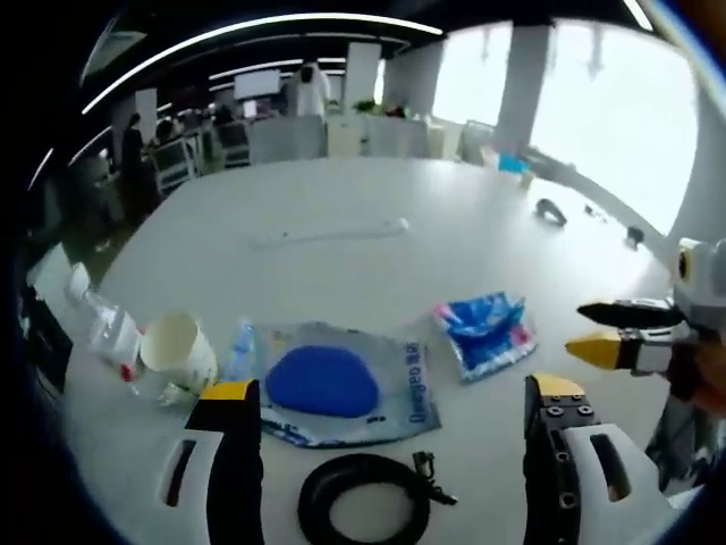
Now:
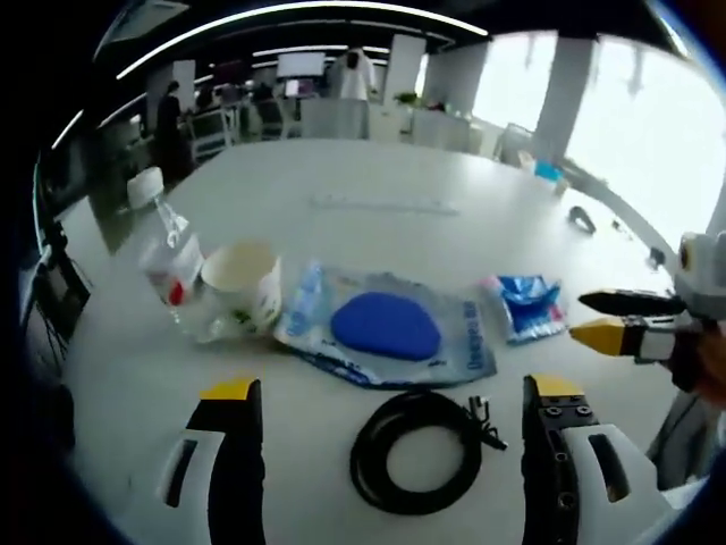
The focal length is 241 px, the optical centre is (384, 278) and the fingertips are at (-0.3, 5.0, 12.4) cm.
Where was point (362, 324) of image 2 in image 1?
[296, 383]
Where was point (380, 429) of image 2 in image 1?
[321, 489]
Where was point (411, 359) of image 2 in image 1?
[347, 416]
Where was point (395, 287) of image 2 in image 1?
[329, 337]
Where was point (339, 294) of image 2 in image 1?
[272, 352]
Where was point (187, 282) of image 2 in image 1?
[130, 361]
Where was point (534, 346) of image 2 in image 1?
[493, 381]
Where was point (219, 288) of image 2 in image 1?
[154, 369]
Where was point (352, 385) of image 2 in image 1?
[292, 446]
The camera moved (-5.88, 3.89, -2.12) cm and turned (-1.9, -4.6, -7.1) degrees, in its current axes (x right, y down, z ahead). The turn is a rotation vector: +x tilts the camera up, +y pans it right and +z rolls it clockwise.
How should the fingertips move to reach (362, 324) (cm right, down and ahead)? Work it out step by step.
Match in image 1: (296, 383)
Lens distortion: too large to triangulate
Depth by eye: about 23.6 cm
Right of the camera = (x - centre x) * depth / focal length = (362 - 384) * 23.6 / 241 = -2.2 cm
Down from the camera = (y - centre y) * depth / focal length = (324 - 278) * 23.6 / 241 = 4.5 cm
Offset = (right, down, depth) - fingertips = (-2.2, 4.5, 23.6) - (-0.3, 5.0, 12.4) = (-1.9, -0.5, 11.2) cm
Would the fingertips close on that exact spot? no
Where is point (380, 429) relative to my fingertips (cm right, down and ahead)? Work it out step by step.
Match in image 1: (321, 489)
Lens distortion: too large to triangulate
Depth by eye: about 16.9 cm
Right of the camera: about -0.3 cm
Down from the camera: about 12.4 cm
Offset = (right, down, depth) - fingertips = (-0.3, 12.4, 16.9) - (-0.3, 5.0, 12.4) = (0.0, 7.4, 4.5) cm
Would the fingertips close on that exact spot? no
